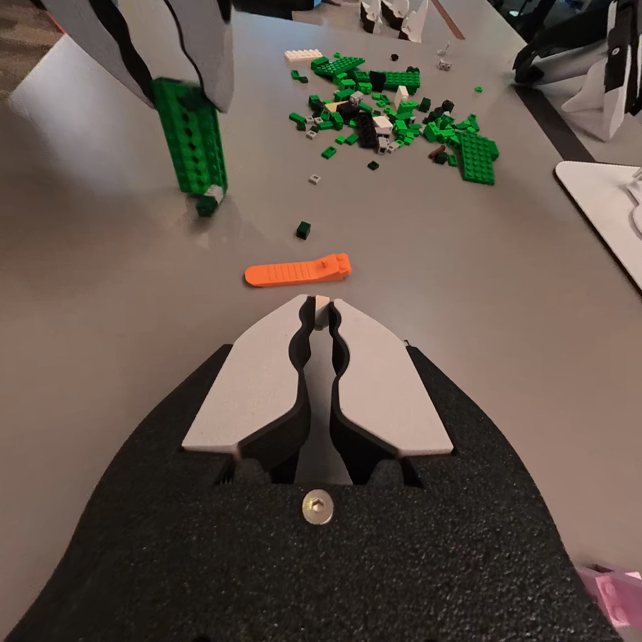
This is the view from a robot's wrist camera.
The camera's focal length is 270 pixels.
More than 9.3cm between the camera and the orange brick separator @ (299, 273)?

yep

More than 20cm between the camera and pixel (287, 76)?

yep

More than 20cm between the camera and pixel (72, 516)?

nope

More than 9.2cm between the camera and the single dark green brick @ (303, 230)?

yep

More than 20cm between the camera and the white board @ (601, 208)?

yep

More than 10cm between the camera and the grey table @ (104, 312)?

yep

